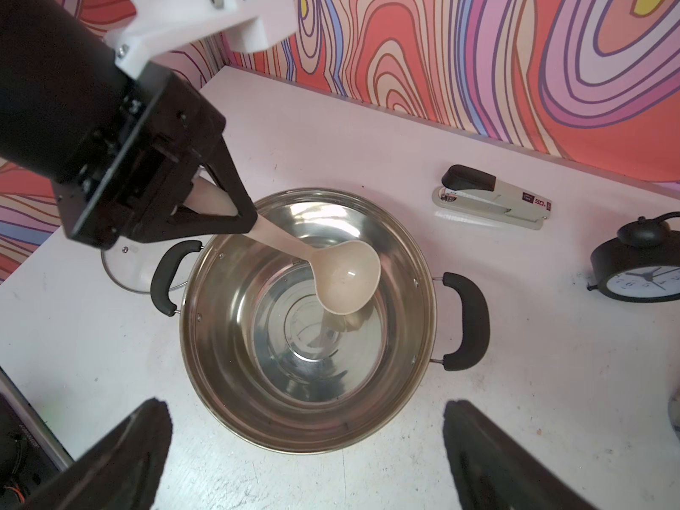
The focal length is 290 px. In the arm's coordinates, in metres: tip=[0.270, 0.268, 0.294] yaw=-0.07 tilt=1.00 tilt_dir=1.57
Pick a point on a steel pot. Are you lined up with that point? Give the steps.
Steel pot: at (305, 446)
Where the gripper would land if lowered straight down: (335, 428)
Gap right in the image ≈ -0.025 m
Gap up in the image ≈ -0.013 m
Image right, in the arm's axes = (cos(yaw), sin(yaw)) = (cos(-0.07), sin(-0.07)) = (0.998, -0.070)
Image up, in the arm's axes = (-sin(yaw), cos(yaw)) = (0.070, 0.998)
Move = gap right × image right + gap up × image up = -0.025 × (0.998, -0.070) + (-0.013) × (0.070, 0.998) = (-0.026, -0.011) m
New position = tip + move = (0.270, 0.268) + (-0.026, -0.011) = (0.244, 0.257) m
Length of the move = √((-0.026)² + (-0.011)²) = 0.028 m
Lined up (within 0.02 m)? 0.028 ≥ 0.02, so no
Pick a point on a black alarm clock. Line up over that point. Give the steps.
Black alarm clock: at (650, 273)
Where the gripper would land if lowered straight down: (335, 428)
Gap right in the image ≈ 0.352 m
Gap up in the image ≈ 0.142 m
Image right, in the arm's axes = (cos(yaw), sin(yaw)) = (cos(-0.07), sin(-0.07)) = (0.998, -0.070)
Image up, in the arm's axes = (-sin(yaw), cos(yaw)) = (0.070, 0.998)
Move = gap right × image right + gap up × image up = 0.352 × (0.998, -0.070) + 0.142 × (0.070, 0.998) = (0.361, 0.117) m
New position = tip + move = (0.270, 0.268) + (0.361, 0.117) = (0.631, 0.385) m
Length of the move = √(0.361² + 0.117²) = 0.379 m
Lined up before the move (within 0.02 m)? 0.379 ≥ 0.02, so no
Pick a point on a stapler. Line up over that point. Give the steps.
Stapler: at (491, 199)
Where the gripper would land if lowered straight down: (335, 428)
Gap right in the image ≈ 0.232 m
Gap up in the image ≈ 0.270 m
Image right, in the arm's axes = (cos(yaw), sin(yaw)) = (cos(-0.07), sin(-0.07)) = (0.998, -0.070)
Image up, in the arm's axes = (-sin(yaw), cos(yaw)) = (0.070, 0.998)
Move = gap right × image right + gap up × image up = 0.232 × (0.998, -0.070) + 0.270 × (0.070, 0.998) = (0.250, 0.253) m
New position = tip + move = (0.270, 0.268) + (0.250, 0.253) = (0.520, 0.521) m
Length of the move = √(0.250² + 0.253²) = 0.356 m
Lined up before the move (within 0.02 m)? 0.356 ≥ 0.02, so no
